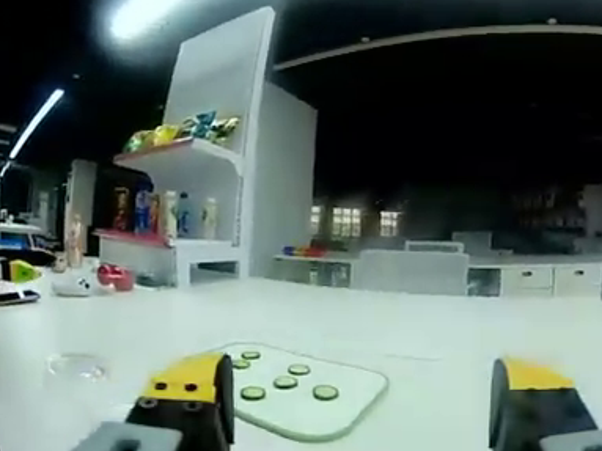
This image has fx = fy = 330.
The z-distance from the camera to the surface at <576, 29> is 157 cm.
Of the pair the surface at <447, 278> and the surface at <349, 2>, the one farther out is the surface at <349, 2>.
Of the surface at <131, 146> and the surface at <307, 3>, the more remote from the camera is the surface at <307, 3>.
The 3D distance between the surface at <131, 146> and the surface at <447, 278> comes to 153 cm.
